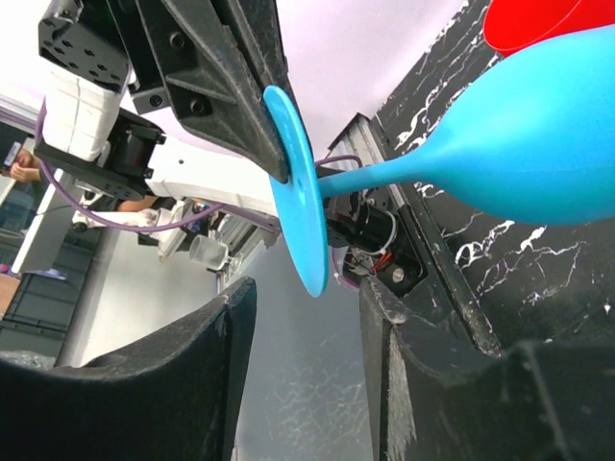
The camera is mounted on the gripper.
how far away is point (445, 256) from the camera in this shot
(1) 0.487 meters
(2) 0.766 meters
1

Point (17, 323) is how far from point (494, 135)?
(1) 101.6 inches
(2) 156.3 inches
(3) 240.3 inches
1

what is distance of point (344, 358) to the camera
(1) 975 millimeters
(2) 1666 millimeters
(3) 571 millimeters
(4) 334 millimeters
3

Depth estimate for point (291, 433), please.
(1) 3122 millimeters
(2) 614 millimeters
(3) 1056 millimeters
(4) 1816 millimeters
2

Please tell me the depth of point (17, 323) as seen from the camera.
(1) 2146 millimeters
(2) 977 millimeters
1

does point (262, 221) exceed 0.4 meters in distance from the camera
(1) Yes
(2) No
1

